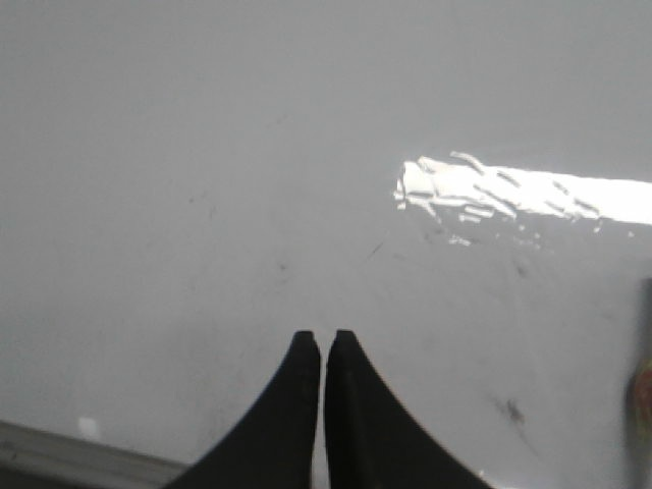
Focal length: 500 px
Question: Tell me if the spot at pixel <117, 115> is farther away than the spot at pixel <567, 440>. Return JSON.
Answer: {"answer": true}

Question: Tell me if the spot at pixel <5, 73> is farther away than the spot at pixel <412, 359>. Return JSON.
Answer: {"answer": true}

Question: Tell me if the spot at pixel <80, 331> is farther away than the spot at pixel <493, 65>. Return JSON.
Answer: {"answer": false}

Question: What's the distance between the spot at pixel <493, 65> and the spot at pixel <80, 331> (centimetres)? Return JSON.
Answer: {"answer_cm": 29.5}

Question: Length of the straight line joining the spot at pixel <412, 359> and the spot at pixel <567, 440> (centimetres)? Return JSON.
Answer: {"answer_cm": 8.4}

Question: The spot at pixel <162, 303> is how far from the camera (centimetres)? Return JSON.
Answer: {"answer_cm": 28.0}

